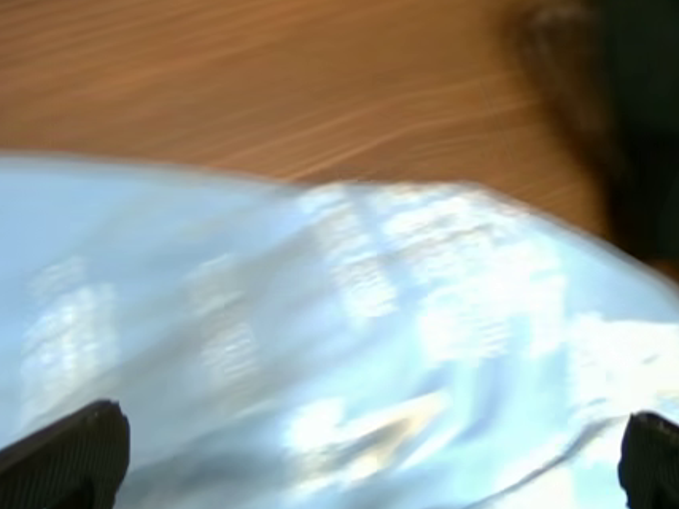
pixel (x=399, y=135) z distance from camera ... 30.3 cm
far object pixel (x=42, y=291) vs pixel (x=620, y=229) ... pixel (x=620, y=229)
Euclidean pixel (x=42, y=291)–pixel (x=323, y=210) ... 13.6 cm
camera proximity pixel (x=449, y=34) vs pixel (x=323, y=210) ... pixel (x=323, y=210)
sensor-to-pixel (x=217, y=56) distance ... 29.5 cm
